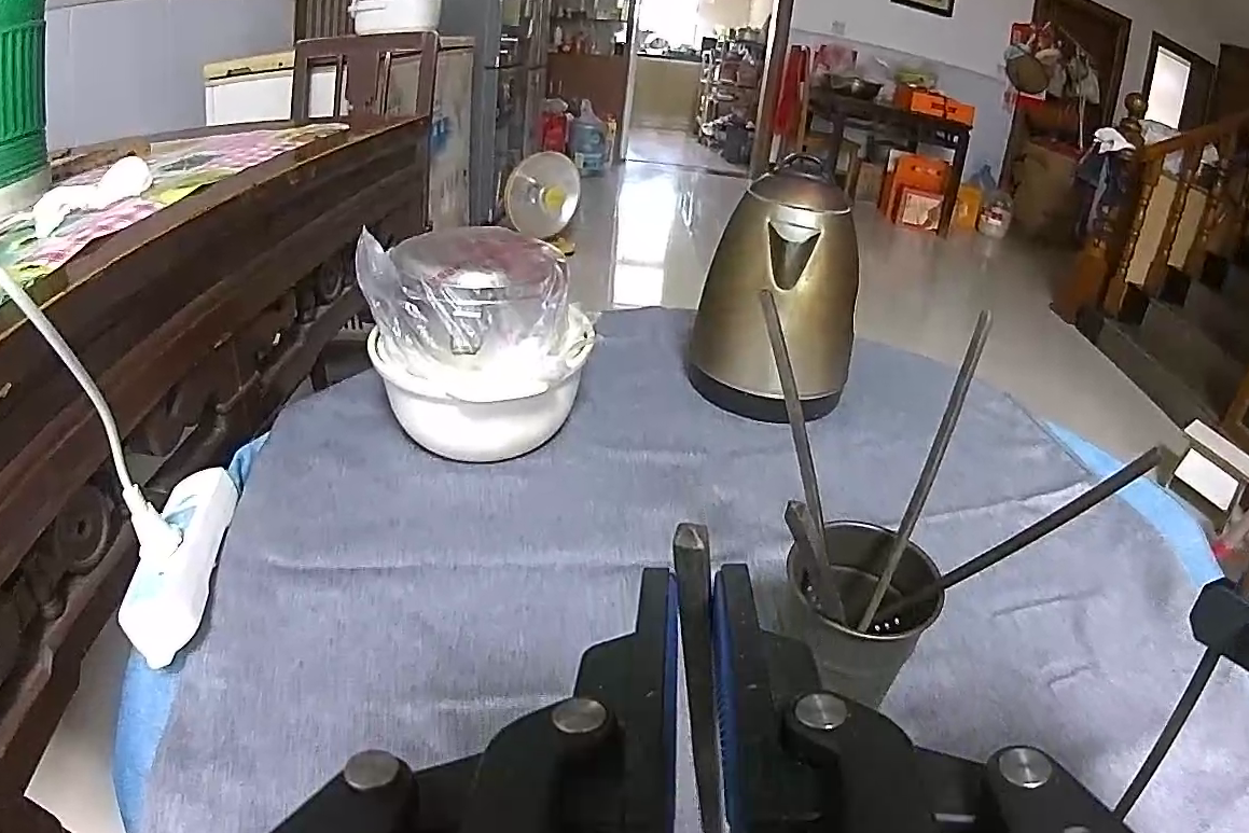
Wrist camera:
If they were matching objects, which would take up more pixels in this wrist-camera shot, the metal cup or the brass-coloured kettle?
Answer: The metal cup
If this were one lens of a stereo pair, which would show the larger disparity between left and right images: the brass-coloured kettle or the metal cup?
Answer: The metal cup
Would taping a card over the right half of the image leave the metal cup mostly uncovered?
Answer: No
